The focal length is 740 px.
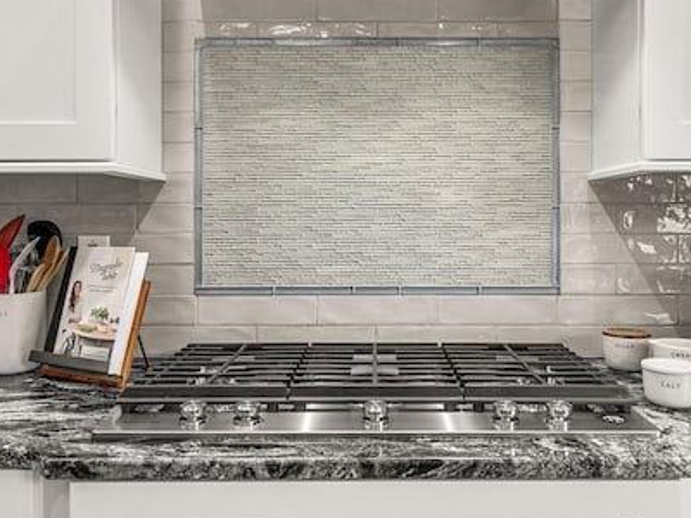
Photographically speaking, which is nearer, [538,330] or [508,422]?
[508,422]

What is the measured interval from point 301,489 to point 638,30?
120 cm

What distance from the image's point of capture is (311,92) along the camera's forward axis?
2047 millimetres

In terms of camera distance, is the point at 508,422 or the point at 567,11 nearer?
the point at 508,422

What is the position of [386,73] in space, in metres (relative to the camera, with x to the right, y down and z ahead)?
(0.11, -0.51, 2.03)

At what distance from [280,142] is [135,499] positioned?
106 cm

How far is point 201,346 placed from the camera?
2.02 meters

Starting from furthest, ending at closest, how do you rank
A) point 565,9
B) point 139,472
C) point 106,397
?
point 565,9, point 106,397, point 139,472

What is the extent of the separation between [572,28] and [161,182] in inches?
47.8

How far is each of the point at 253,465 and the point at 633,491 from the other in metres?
0.66

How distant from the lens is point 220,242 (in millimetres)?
2085

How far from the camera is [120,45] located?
174 cm

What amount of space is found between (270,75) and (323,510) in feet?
4.01

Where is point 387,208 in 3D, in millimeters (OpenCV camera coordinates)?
(119, -142, 2049)

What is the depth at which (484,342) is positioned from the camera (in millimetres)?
2041

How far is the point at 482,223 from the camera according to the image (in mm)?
2031

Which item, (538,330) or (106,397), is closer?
(106,397)

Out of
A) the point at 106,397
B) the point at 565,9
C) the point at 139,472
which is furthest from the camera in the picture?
the point at 565,9

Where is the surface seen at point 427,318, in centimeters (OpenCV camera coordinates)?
(23, 17, 206)

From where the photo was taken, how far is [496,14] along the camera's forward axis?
200 centimetres

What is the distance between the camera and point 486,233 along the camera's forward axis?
2.03 metres

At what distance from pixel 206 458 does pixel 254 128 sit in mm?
1043

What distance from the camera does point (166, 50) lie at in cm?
207
